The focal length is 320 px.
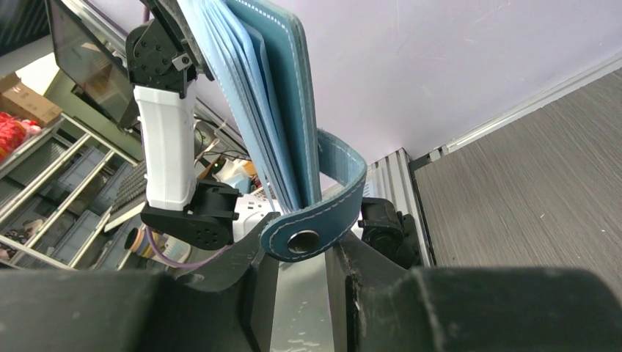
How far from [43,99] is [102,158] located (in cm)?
81.7

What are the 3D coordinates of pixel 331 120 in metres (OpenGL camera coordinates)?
(0.057, 0.140, -0.748)

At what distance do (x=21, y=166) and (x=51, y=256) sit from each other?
1.024m

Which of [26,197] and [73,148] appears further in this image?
[73,148]

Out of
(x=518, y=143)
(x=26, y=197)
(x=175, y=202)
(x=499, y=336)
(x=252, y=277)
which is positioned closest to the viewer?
(x=499, y=336)

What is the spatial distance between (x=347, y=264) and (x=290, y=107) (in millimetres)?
49

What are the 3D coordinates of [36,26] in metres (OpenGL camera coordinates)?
(-2.952, 1.671, -3.425)

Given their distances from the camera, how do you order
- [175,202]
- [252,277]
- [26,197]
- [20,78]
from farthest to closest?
[20,78] > [26,197] > [175,202] > [252,277]

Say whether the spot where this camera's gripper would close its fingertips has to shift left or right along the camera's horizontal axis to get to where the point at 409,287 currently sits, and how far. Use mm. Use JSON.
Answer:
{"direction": "right", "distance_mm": 16}

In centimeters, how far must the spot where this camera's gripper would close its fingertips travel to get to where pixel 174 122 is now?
28.2

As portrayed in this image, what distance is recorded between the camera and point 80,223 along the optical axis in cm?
332.3

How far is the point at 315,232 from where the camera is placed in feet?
0.322

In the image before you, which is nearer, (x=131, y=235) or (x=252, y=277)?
(x=252, y=277)

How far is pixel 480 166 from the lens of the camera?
588 millimetres

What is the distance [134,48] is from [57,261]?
11.800 feet

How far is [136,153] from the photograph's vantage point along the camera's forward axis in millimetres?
3944

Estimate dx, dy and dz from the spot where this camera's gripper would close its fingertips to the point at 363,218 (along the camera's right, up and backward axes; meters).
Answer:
(0.090, -0.041, -0.341)

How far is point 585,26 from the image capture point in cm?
56.4

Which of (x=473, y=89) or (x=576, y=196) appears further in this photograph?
(x=473, y=89)

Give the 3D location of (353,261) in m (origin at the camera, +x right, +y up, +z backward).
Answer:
(0.013, -0.022, -0.086)

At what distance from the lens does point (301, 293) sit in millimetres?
701

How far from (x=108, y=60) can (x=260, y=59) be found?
0.576 m

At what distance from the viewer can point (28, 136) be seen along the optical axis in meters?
3.223

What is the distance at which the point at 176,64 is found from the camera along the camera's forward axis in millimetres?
321

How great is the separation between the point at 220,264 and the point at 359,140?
2.368 feet

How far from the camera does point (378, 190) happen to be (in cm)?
74.1

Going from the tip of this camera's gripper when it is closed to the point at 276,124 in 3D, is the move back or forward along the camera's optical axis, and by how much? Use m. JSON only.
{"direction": "back", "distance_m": 0.048}
